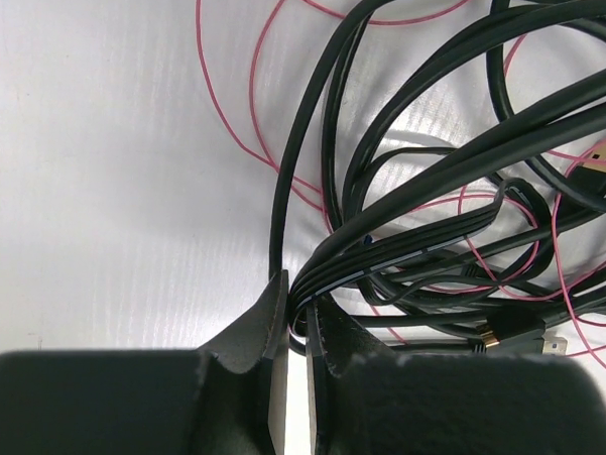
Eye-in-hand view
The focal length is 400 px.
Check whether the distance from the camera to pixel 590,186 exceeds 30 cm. No.
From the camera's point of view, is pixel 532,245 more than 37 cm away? No.
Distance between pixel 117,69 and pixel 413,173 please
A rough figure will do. 13 cm.
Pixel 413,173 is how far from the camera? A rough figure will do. 17 cm.
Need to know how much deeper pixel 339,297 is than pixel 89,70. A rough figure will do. 4 cm.
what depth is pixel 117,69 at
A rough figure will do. 15 cm.
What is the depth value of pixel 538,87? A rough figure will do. 16 cm.
